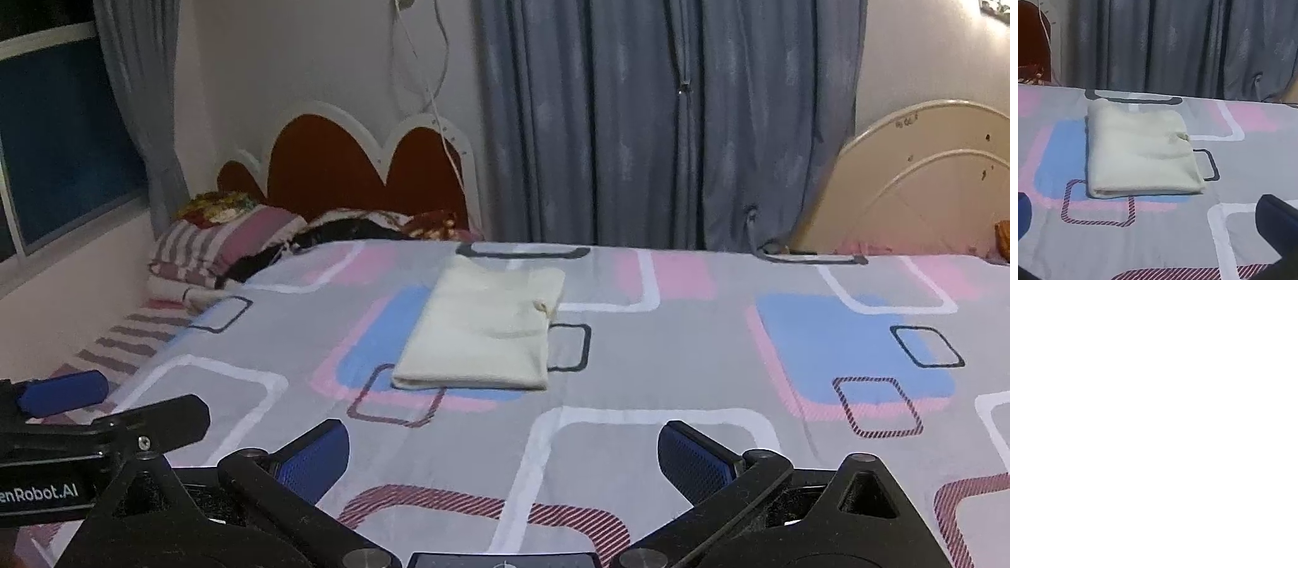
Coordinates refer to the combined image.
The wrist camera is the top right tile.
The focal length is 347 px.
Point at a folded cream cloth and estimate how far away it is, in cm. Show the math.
Location: (1141, 155)
Endpoints: (1086, 149), (1191, 144)
Size in the image = √((1191 - 1086)² + (149 - 144)²) = 105 px
Actual size ≈ 20.6 cm
Depth = focal length · actual size / size in the image = 347 · 20.6 / 105 = 68.1 cm
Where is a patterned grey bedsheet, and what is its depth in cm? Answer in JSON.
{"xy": [1269, 166], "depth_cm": 65.9}
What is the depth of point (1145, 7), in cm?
159.4
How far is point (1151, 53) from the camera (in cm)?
168.7
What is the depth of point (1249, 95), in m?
1.70
